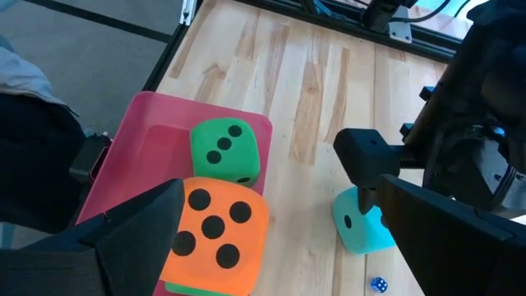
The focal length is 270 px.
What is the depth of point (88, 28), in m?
1.51
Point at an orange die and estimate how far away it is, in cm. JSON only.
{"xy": [212, 264], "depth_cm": 18.6}
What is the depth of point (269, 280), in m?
0.33
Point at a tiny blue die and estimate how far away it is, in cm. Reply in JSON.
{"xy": [379, 282], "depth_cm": 34.7}
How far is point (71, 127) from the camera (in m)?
0.51
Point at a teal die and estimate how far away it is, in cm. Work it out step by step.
Position in the image: (366, 237)
Edges: (346, 191), (372, 250)
Size in the image = √((372 − 346)² + (250 − 191)²) = 64 px
True size ≈ 7.4 cm
Depth = focal length × true size / size in the image = 270 × 7.4 / 64 = 31.2 cm
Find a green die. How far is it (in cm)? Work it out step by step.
Position in the image: (223, 144)
Edges: (191, 152), (258, 152)
Size in the image = 258 − 191 = 67 px
True size ≈ 7.7 cm
Depth = focal length × true size / size in the image = 270 × 7.7 / 67 = 31.0 cm
